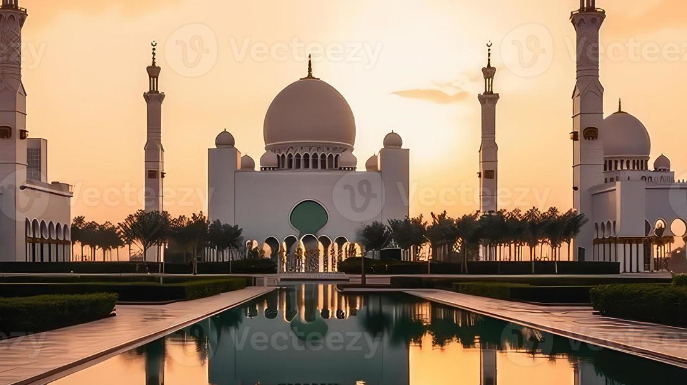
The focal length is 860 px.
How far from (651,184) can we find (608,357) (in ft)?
140

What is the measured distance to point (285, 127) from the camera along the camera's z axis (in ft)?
200

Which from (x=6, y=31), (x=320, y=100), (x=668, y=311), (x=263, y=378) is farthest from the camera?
(x=320, y=100)

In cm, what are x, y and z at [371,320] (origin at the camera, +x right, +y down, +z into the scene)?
(63, 284, 1908)

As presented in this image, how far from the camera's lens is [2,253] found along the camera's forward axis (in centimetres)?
5035

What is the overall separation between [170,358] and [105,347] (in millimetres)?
1174

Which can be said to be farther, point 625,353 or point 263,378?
point 625,353

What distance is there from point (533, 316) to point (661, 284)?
2.72 meters

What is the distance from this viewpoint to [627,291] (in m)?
17.9

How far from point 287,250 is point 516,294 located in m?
38.9

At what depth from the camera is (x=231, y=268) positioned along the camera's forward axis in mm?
45994

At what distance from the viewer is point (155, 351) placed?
1258 cm

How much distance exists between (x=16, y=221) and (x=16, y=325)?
38.9m

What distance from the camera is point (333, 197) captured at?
199ft

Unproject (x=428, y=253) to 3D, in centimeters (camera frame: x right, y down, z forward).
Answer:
(602, 429, 6076)

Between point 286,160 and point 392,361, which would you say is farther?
point 286,160

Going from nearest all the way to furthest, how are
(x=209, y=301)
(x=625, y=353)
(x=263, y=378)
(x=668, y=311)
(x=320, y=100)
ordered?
(x=263, y=378)
(x=625, y=353)
(x=668, y=311)
(x=209, y=301)
(x=320, y=100)

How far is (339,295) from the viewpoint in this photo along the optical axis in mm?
31355

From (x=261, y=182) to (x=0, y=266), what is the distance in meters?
20.2

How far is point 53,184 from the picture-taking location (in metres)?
58.8

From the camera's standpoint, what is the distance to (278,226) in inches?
2395

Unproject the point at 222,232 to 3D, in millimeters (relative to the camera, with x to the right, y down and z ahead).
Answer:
(-7948, 2666, 56303)

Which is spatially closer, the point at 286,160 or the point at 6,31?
the point at 6,31
